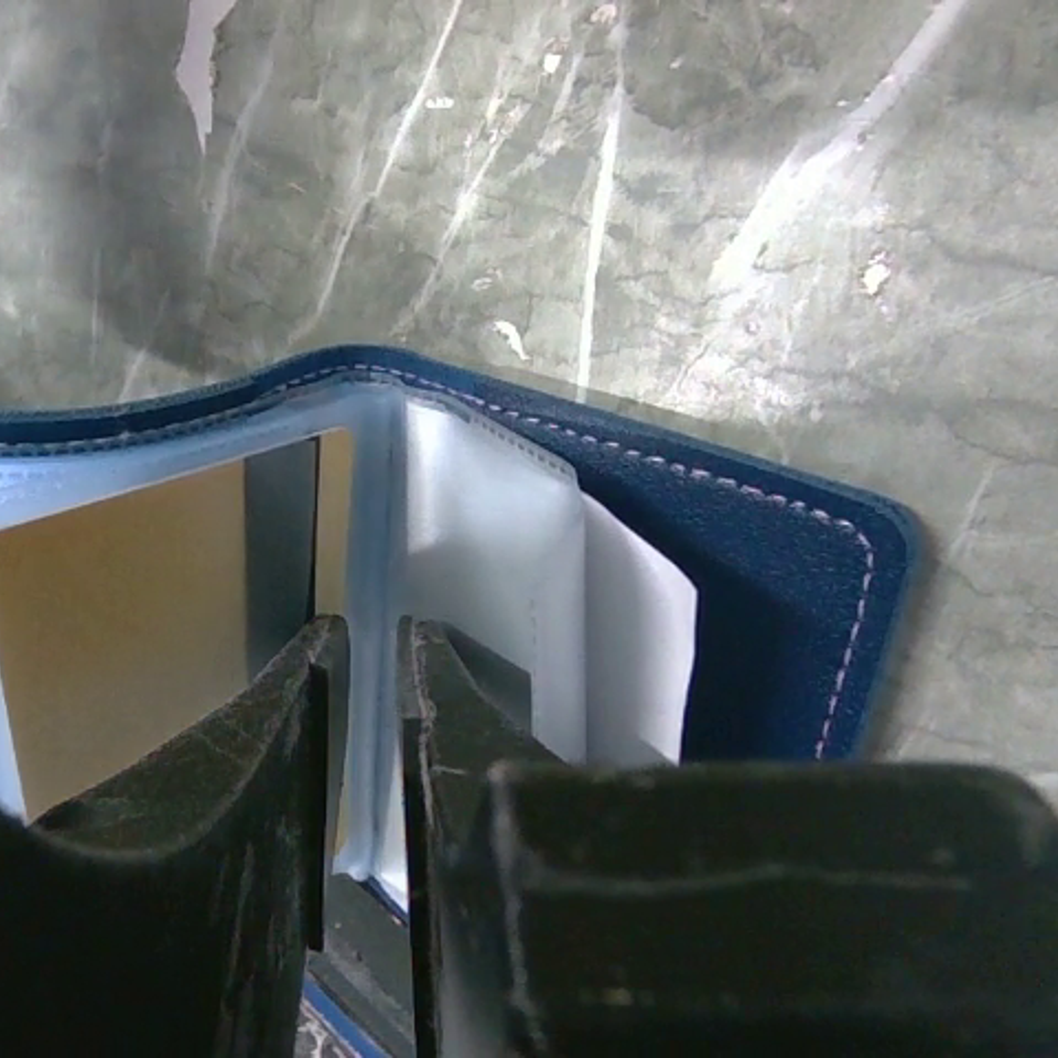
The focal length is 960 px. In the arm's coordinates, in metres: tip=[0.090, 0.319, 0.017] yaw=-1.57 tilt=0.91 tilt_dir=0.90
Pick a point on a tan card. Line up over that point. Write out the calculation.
Tan card: at (120, 629)
Where the gripper would land: (416, 624)
Offset right in the picture ≈ -0.014 m
Offset up in the picture ≈ 0.009 m
Picture right, in the arm's axes = (cos(yaw), sin(yaw)) = (cos(-1.57), sin(-1.57)) = (0.001, -1.000)
Picture up, in the arm's axes = (-sin(yaw), cos(yaw)) = (1.000, 0.001)
Move = offset right * picture right + offset up * picture up = -0.014 * (0.001, -1.000) + 0.009 * (1.000, 0.001) = (0.009, 0.014) m
Goal = tip + move = (0.090, 0.319) + (0.009, 0.014) = (0.099, 0.333) m
Length of the move = sqrt(0.009^2 + 0.014^2) = 0.017 m
Lined up before moving (within 0.02 m)? 0.017 < 0.02, so yes
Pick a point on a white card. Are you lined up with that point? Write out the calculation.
White card: at (638, 629)
Where the gripper would land: (416, 624)
Offset right in the picture ≈ 0.043 m
Offset up in the picture ≈ 0.015 m
Picture right, in the arm's axes = (cos(yaw), sin(yaw)) = (cos(-1.57), sin(-1.57)) = (0.001, -1.000)
Picture up, in the arm's axes = (-sin(yaw), cos(yaw)) = (1.000, 0.001)
Move = offset right * picture right + offset up * picture up = 0.043 * (0.001, -1.000) + 0.015 * (1.000, 0.001) = (0.015, -0.043) m
Goal = tip + move = (0.090, 0.319) + (0.015, -0.043) = (0.105, 0.276) m
Length of the move = sqrt(0.015^2 + (-0.043)^2) = 0.046 m
Lined up (within 0.02 m)? 0.046 >= 0.02, so no
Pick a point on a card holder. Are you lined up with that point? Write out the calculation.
Card holder: at (759, 585)
Where the gripper would land: (416, 624)
Offset right in the picture ≈ 0.057 m
Offset up in the picture ≈ 0.025 m
Picture right, in the arm's axes = (cos(yaw), sin(yaw)) = (cos(-1.57), sin(-1.57)) = (0.001, -1.000)
Picture up, in the arm's axes = (-sin(yaw), cos(yaw)) = (1.000, 0.001)
Move = offset right * picture right + offset up * picture up = 0.057 * (0.001, -1.000) + 0.025 * (1.000, 0.001) = (0.025, -0.057) m
Goal = tip + move = (0.090, 0.319) + (0.025, -0.057) = (0.115, 0.262) m
Length of the move = sqrt(0.025^2 + (-0.057)^2) = 0.062 m
Lined up (within 0.02 m)? 0.062 >= 0.02, so no
